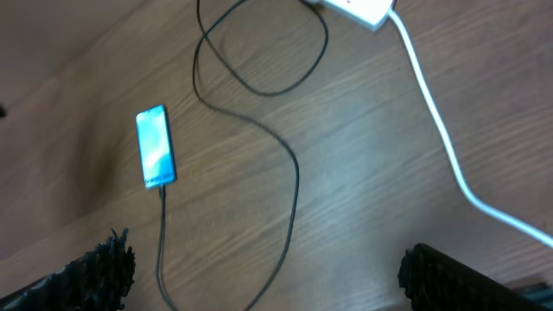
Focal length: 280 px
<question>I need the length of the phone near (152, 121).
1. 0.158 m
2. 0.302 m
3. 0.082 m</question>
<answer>1</answer>
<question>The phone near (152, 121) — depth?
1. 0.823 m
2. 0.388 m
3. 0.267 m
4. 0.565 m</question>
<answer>4</answer>
